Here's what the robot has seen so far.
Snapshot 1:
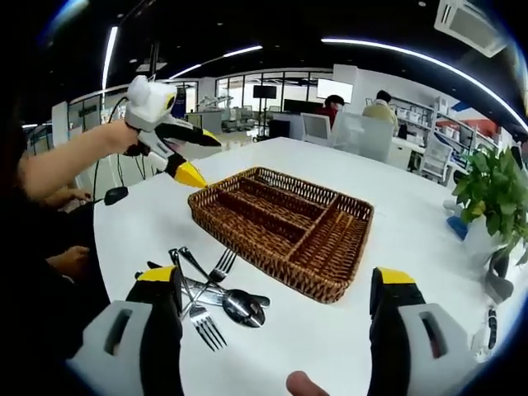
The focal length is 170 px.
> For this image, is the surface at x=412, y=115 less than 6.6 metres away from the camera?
yes
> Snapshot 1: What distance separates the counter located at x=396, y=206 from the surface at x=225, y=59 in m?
5.89
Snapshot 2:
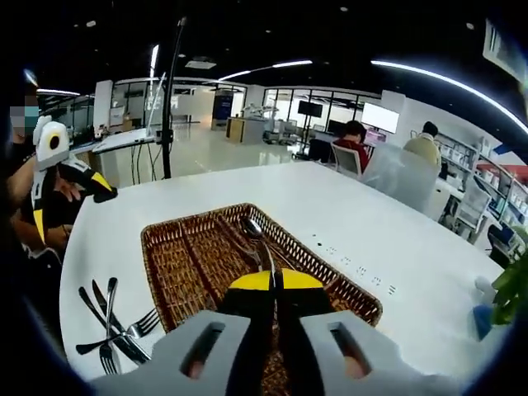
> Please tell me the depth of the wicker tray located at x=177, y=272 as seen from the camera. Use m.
0.24
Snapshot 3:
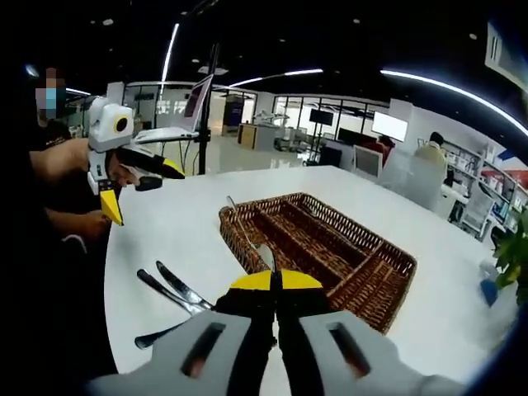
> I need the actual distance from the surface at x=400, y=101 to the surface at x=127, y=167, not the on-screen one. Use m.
5.60
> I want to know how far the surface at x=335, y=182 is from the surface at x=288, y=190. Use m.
0.32
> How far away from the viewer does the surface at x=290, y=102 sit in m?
5.54
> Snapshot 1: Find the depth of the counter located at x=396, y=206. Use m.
0.47
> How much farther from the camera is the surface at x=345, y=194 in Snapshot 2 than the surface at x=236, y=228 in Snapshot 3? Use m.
0.31
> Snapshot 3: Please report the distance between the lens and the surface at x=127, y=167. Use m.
0.24
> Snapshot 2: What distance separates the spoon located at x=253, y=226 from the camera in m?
0.36
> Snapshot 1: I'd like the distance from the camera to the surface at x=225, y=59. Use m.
4.16
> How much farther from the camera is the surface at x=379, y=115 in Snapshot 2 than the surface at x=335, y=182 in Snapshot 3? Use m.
1.38
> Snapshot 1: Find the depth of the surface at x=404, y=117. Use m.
3.11
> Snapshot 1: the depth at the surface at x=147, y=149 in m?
0.20
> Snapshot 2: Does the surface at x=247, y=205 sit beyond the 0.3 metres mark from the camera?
yes
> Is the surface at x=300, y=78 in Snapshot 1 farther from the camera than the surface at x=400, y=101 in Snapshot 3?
yes
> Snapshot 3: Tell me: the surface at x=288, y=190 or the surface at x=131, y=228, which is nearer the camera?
surface at x=131, y=228
